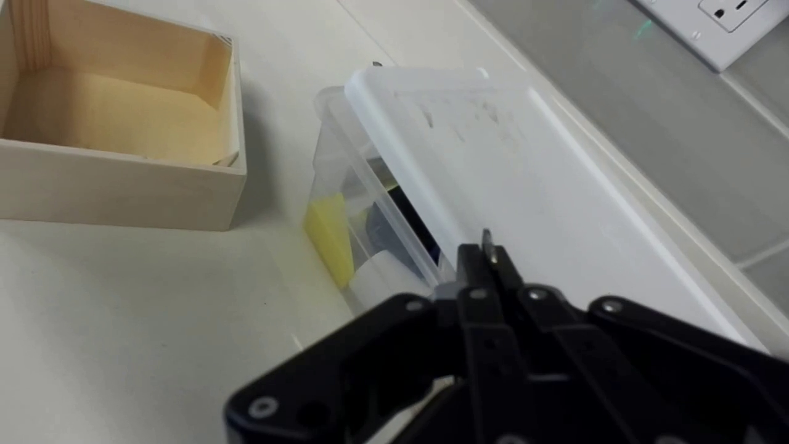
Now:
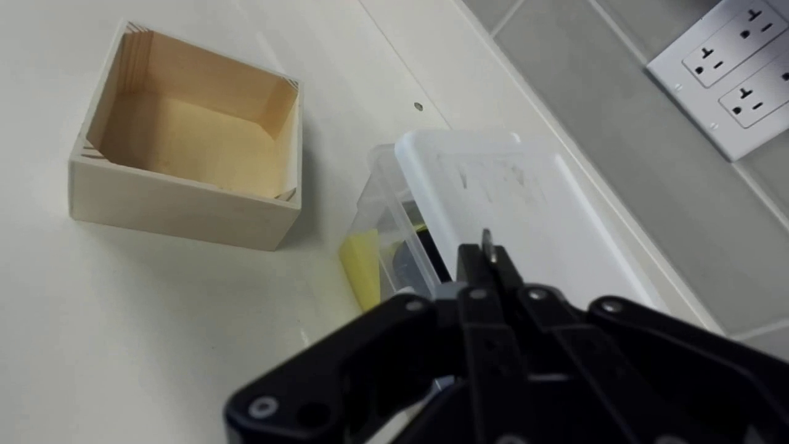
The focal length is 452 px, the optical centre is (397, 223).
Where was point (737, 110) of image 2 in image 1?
[719, 12]
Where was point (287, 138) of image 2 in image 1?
[226, 102]
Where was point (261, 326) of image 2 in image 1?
[221, 315]
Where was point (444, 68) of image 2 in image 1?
[399, 20]
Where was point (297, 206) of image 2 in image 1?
[242, 171]
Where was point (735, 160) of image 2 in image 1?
[722, 70]
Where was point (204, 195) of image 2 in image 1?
[127, 169]
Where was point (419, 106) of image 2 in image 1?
[378, 64]
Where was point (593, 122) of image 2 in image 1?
[566, 53]
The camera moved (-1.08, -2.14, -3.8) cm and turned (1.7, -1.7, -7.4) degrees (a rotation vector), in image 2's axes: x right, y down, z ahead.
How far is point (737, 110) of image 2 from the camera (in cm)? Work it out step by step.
Match in image 1: (719, 12)
Lens distortion: small
Corrected for the turn = (719, 12) rotated by (-1.7, 1.7, 7.4) degrees = (760, 68)
Disparity in y = 68 - 110 = -42 px
Pixels from centre = 68 - 223 = -155 px
Depth = (focal length × move down - pixels from centre × move ahead) / disparity = (452 × (-2.14) - (-155) × (-3.8)) / (-42) = (-967.28 - 589) / (-42) = -1556.28 / (-42) = 37.1 cm
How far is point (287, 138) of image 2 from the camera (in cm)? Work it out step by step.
Match in image 1: (226, 102)
Lens distortion: small
Corrected for the turn = (226, 102) rotated by (-1.7, 1.7, 7.4) degrees = (258, 98)
Disparity in y = 98 - 138 = -40 px
Pixels from centre = 98 - 223 = -125 px
Depth = (focal length × move down - pixels from centre × move ahead) / disparity = (452 × (-2.14) - (-125) × (-3.8)) / (-40) = (-967.28 - 475) / (-40) = -1442.28 / (-40) = 36.1 cm
